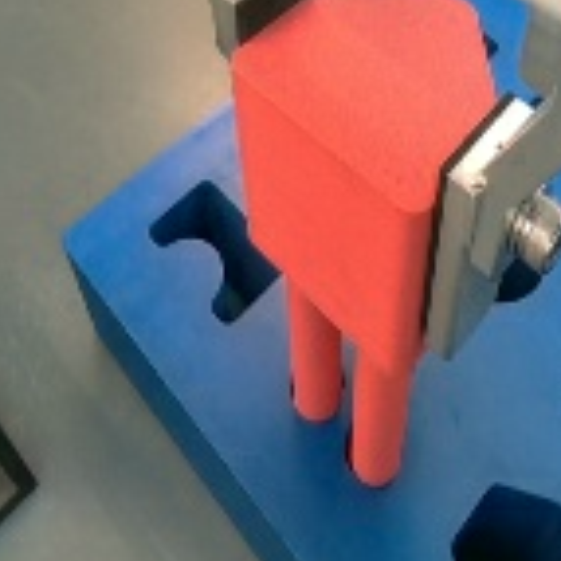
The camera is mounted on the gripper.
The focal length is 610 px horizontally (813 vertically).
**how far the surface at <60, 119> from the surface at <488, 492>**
0.278 meters

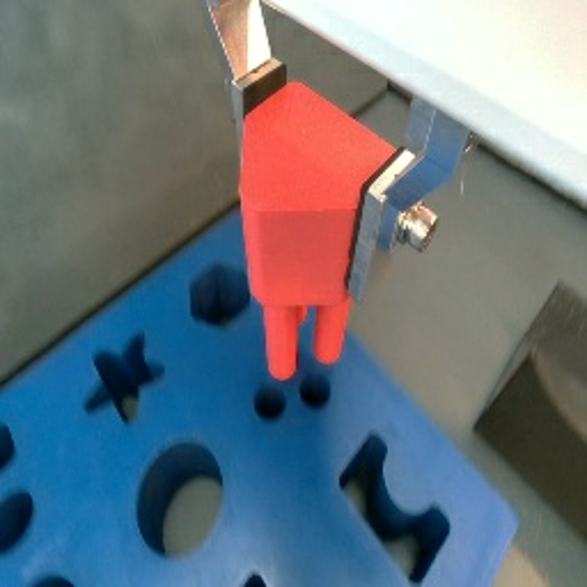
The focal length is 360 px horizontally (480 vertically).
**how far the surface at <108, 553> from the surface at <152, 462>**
0.036 meters

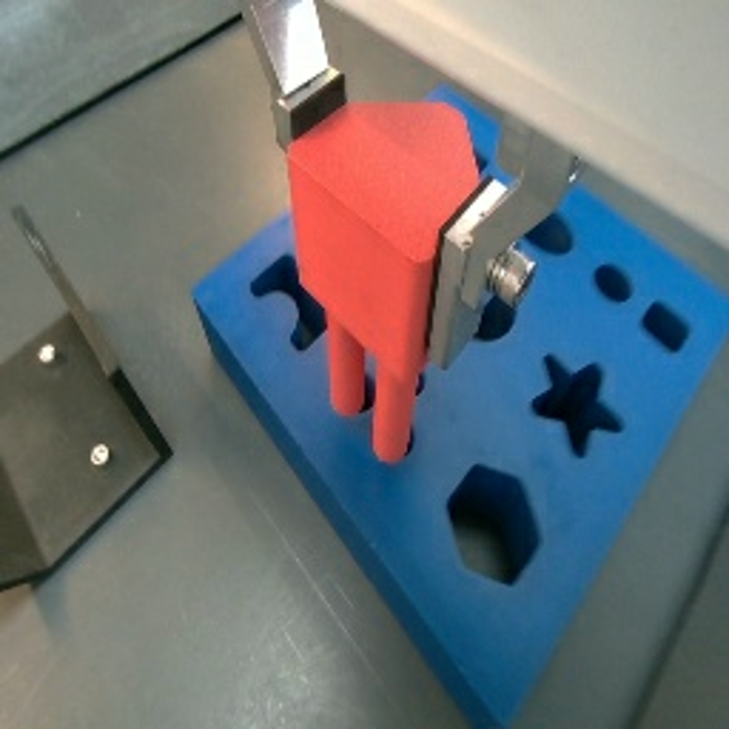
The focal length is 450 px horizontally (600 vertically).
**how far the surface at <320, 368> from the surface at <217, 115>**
0.269 meters

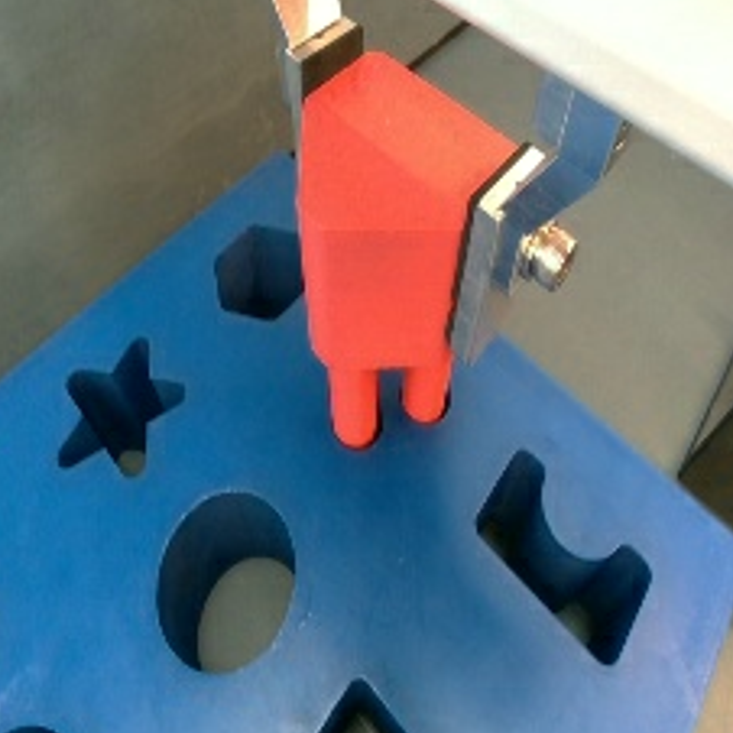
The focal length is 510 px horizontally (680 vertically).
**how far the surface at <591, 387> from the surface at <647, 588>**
0.103 meters

